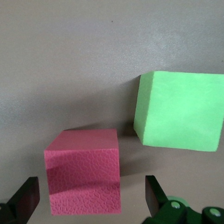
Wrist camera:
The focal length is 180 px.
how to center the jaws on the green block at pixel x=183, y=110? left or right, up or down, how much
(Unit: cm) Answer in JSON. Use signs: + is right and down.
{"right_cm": 7.0, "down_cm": -6.4}
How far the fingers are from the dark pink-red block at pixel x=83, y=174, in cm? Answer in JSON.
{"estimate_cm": 2.8}
